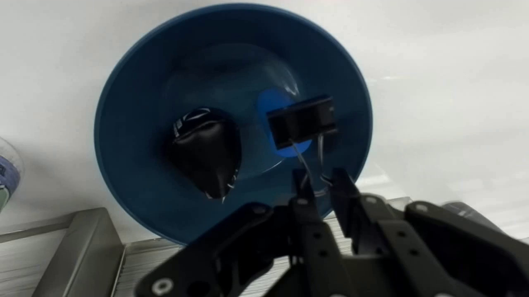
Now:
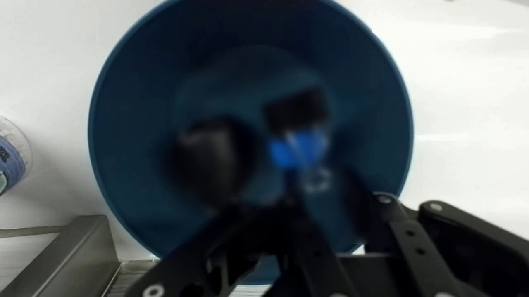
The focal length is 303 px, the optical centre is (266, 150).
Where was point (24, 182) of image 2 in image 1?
[20, 189]
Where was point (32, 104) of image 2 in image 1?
[14, 115]
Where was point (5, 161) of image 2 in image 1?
[3, 175]
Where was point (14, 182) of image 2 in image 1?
[13, 191]
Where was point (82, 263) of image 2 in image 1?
[96, 254]
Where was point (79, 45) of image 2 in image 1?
[55, 54]
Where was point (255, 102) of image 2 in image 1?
[234, 92]
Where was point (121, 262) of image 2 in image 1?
[125, 245]
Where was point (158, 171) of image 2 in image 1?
[155, 166]
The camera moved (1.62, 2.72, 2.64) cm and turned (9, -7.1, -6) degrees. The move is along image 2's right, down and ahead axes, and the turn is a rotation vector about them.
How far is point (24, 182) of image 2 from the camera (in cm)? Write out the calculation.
Match in image 1: (20, 189)
Lens distortion: small
Without the rotation = (20, 189) rotated by (-9, 7.1, 6) degrees = (67, 210)
Parallax in x = 67 - 24 = 43 px
Pixels from centre = 67 - 266 = -199 px
Depth = (focal length * move right - pixels from centre * move ahead) / parallax = (303 * 1.62 - (-199) * 2.64) / 43 = (490.86 - (-525.36)) / 43 = 1016.22 / 43 = 23.6 cm
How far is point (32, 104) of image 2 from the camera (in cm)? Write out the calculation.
Match in image 1: (14, 115)
Lens distortion: small
Without the rotation = (14, 115) rotated by (-9, 7.1, 6) degrees = (76, 142)
Parallax in x = 76 - 32 = 44 px
Pixels from centre = 76 - 266 = -190 px
Depth = (focal length * move right - pixels from centre * move ahead) / parallax = (303 * 1.62 - (-190) * 2.64) / 44 = (490.86 - (-501.6)) / 44 = 992.46 / 44 = 22.6 cm
